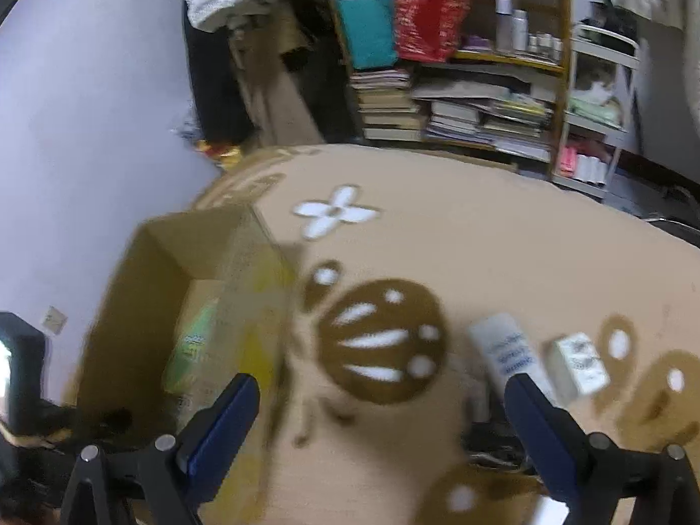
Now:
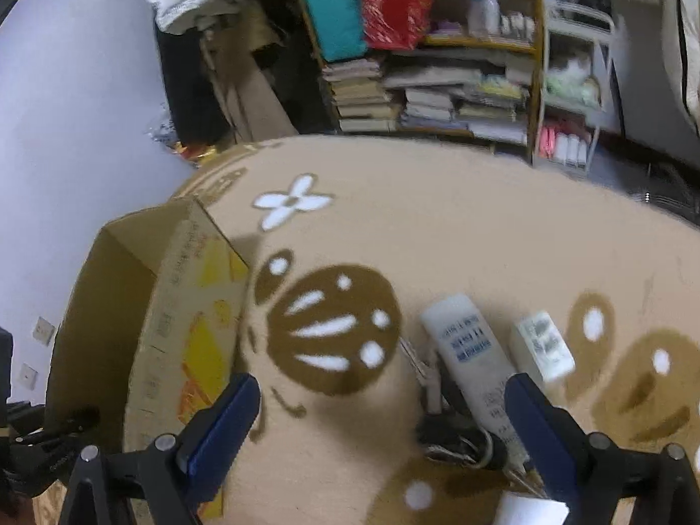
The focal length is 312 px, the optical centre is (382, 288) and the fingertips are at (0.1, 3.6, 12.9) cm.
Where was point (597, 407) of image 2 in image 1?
[621, 419]
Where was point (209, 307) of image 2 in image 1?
[260, 314]
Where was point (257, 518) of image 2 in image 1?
[297, 521]
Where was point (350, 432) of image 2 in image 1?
[396, 439]
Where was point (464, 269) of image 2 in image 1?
[503, 287]
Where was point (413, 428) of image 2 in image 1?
[459, 436]
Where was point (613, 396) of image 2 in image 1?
[635, 409]
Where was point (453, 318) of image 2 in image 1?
[498, 335]
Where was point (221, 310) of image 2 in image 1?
[269, 317]
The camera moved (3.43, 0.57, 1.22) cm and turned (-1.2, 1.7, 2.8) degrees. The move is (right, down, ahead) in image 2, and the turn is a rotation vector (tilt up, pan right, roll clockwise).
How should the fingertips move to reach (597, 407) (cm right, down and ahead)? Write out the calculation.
Same point in image 1: (621, 419)
Lens distortion: too large to triangulate
Depth ≈ 17.4 cm
Right of the camera ≈ 15.5 cm
Down from the camera ≈ 8.6 cm
Offset = (right, down, depth) - fingertips = (15.5, 8.6, 17.4) - (0.1, 3.6, 12.9) = (15.4, 5.0, 4.5) cm
Would the fingertips close on that exact spot? no
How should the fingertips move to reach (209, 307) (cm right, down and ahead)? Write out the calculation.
Same point in image 1: (260, 314)
Lens distortion: too large to triangulate
Depth ≈ 22.3 cm
Right of the camera ≈ -13.9 cm
Down from the camera ≈ 1.5 cm
Offset = (right, down, depth) - fingertips = (-13.9, 1.5, 22.3) - (0.1, 3.6, 12.9) = (-14.0, -2.1, 9.4) cm
Would the fingertips close on that exact spot? no
